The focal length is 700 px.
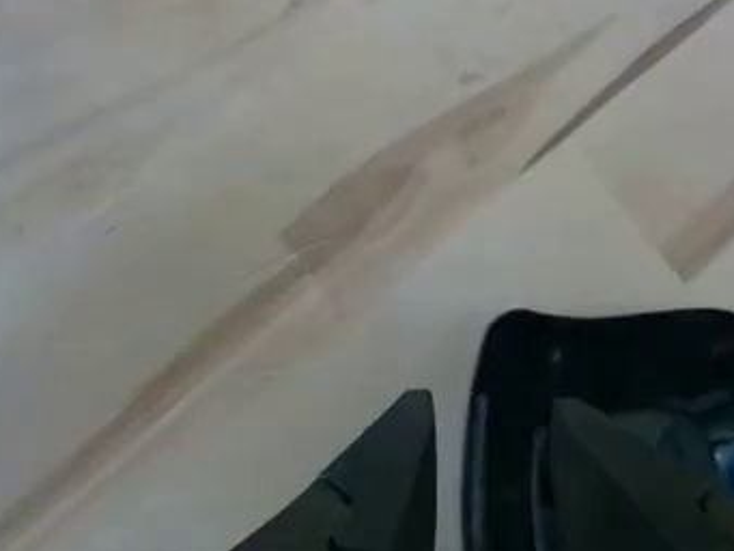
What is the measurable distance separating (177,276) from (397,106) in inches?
2.25

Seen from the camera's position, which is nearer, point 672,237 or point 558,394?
point 558,394

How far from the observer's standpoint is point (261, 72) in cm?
14.7

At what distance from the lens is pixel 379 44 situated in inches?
5.91

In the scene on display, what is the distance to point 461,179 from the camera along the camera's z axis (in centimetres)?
15.0

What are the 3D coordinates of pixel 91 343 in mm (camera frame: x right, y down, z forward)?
(-53, 13, 141)

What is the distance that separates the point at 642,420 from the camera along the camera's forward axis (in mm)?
128

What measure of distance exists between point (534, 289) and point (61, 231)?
9.6 centimetres

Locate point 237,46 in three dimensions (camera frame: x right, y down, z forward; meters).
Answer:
(-0.026, -0.047, 0.147)

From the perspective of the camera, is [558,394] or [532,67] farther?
[532,67]

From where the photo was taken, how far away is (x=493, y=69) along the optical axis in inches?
5.99

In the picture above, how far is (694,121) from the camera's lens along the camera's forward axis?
0.511 feet

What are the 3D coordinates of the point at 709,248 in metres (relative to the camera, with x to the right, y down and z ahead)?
(0.079, -0.006, 0.154)

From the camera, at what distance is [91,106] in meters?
0.144

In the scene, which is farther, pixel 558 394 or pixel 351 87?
pixel 351 87

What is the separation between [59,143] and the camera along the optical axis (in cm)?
14.3

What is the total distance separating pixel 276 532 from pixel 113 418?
0.283 ft

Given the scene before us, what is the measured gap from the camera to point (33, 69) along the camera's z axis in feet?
0.470

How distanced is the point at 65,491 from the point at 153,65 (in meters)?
0.085

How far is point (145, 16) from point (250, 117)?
0.093 feet
